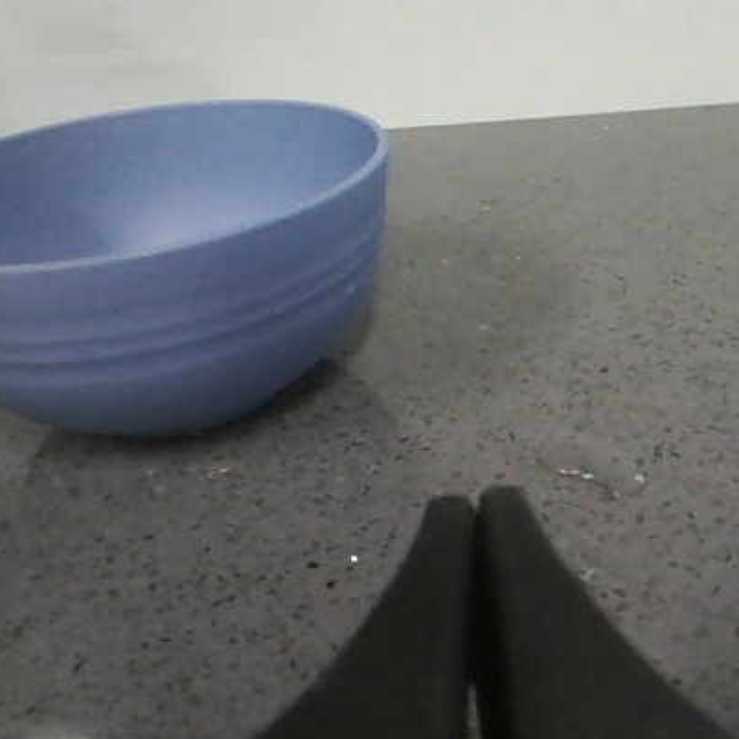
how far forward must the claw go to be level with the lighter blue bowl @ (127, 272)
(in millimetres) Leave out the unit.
98
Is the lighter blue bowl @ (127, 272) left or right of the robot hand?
left
